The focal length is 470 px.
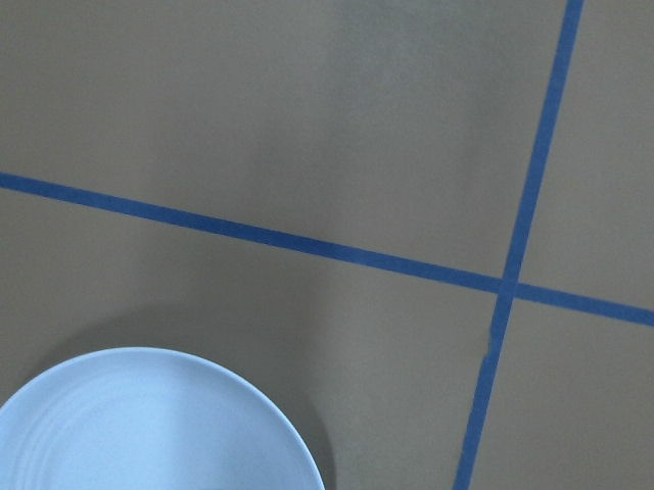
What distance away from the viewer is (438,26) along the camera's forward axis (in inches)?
11.36

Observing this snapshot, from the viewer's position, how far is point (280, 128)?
0.29 meters

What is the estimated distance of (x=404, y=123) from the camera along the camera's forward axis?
291 mm

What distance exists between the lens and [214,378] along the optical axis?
0.28 m

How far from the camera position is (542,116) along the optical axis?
0.29 meters

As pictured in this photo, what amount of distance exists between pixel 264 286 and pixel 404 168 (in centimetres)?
11.4

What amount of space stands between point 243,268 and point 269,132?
0.09 m

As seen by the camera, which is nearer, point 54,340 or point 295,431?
point 295,431

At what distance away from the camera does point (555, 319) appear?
11.48 inches

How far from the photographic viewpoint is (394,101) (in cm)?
29.1

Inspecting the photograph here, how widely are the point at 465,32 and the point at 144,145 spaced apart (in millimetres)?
210

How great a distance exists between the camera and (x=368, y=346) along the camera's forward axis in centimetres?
29.6

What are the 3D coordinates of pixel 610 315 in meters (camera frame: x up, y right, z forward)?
(-0.045, 0.174, 0.290)

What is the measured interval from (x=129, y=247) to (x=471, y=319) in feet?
0.72

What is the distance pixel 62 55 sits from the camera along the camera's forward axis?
298mm

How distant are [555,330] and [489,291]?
0.05 meters

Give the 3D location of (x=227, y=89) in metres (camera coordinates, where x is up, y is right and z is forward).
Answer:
(0.096, -0.063, 0.294)

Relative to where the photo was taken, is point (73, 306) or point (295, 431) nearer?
point (295, 431)

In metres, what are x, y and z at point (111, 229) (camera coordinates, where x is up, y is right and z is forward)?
(0.009, -0.137, 0.300)

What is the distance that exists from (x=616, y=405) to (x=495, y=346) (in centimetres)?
8.4
